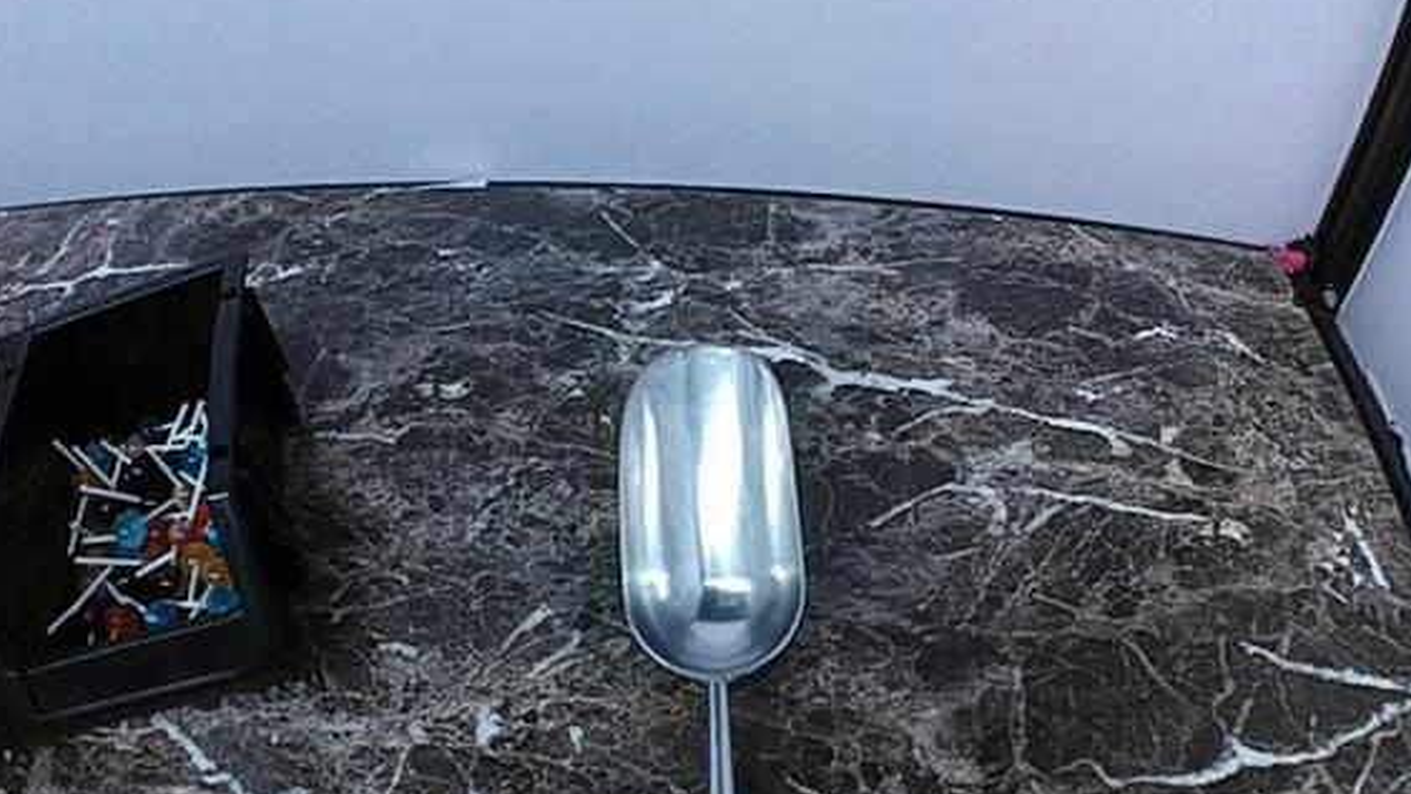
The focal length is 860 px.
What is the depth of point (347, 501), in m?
0.33
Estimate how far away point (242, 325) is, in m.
0.29
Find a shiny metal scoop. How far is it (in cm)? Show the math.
Location: (714, 576)
Opposite edges: (627, 621), (800, 611)
Size in pixels = √((800 - 627)² + (621 - 611)²) = 173 px
Actual size ≈ 5.4 cm
Depth = focal length × actual size / size in pixels = 860 × 5.4 / 173 = 26.8 cm
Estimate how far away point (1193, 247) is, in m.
0.46
